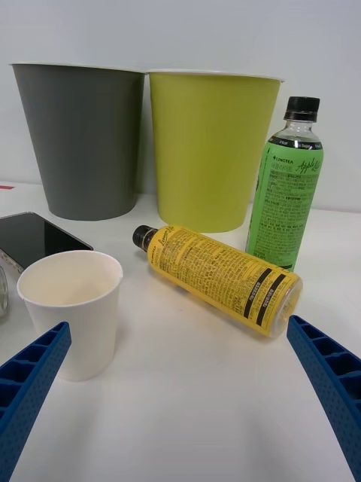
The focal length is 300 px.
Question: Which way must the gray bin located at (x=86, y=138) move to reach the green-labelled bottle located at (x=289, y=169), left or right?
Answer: right

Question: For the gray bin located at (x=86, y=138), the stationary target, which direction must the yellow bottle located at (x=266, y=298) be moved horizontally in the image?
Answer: left

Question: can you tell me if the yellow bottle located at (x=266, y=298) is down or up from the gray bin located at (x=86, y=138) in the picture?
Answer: down

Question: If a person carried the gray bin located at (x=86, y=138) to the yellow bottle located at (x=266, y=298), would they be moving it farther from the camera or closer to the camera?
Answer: closer

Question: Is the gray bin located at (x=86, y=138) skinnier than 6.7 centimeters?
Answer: No.

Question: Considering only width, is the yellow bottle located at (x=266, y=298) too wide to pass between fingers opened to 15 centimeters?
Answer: No.

